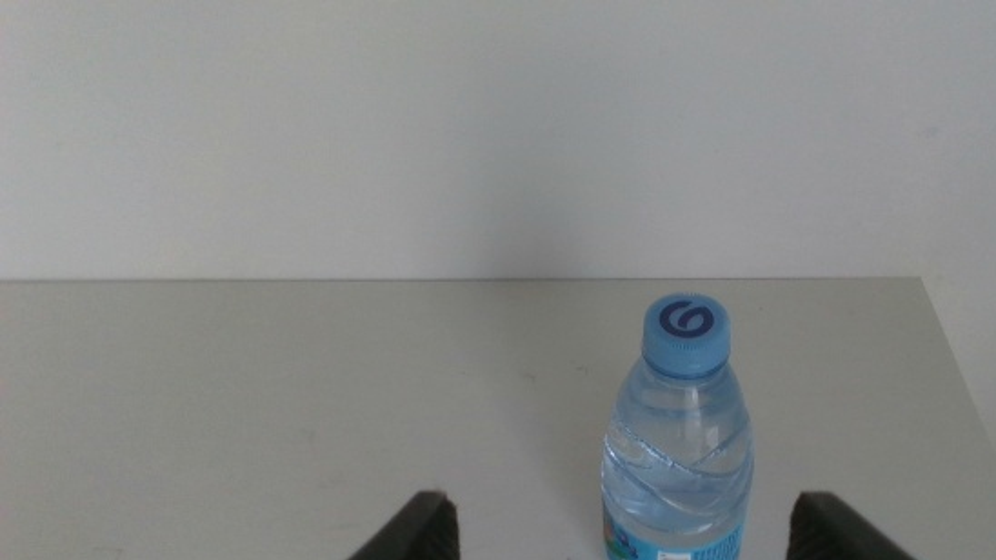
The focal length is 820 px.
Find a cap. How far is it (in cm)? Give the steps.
Location: (687, 324)
Endpoints: (644, 335), (729, 335)
Apparent span = 729 - 644 = 85 px
True span ≈ 3.1 cm
Depth = focal length * true span / apparent span = 820 * 3.1 / 85 = 29.9 cm
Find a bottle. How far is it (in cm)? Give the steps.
Location: (677, 462)
Endpoints: (605, 441), (751, 459)
Apparent span = sqrt((751 - 605)^2 + (459 - 441)^2) = 147 px
True span ≈ 6.3 cm
Depth = focal length * true span / apparent span = 820 * 6.3 / 147 = 35.1 cm
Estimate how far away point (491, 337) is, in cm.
52.5
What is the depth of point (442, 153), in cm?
49.6
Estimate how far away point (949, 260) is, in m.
0.551
